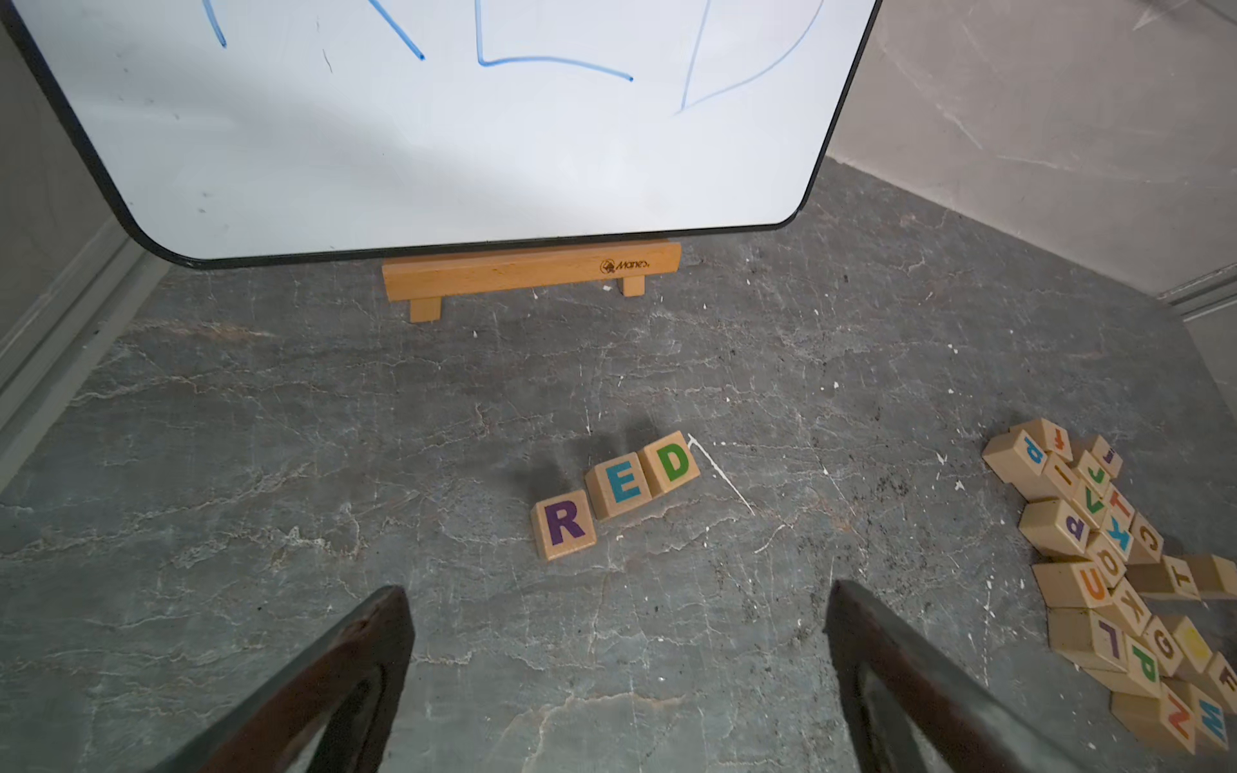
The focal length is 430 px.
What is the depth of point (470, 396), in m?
0.283
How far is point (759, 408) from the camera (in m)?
0.347
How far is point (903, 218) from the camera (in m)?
0.511
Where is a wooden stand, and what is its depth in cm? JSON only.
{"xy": [427, 277], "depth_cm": 24.6}
